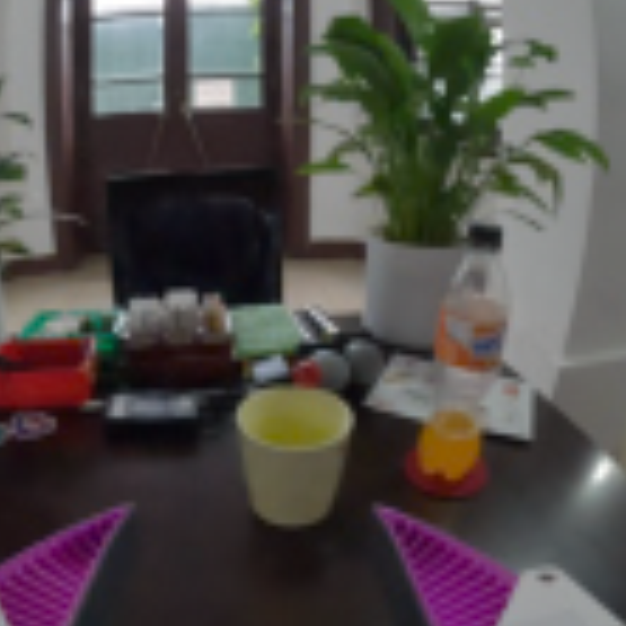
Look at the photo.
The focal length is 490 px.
Locate a yellow-green cup with one point. (Use "n/a" if it's out of view.)

(296,453)

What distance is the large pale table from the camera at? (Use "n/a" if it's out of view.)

n/a

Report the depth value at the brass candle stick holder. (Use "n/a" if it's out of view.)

n/a

From where the camera is, is the red container seen at (36,375) the more distant one compared to the spot at (606,544)? Return a boolean. (Use "n/a" if it's out of view.)

true

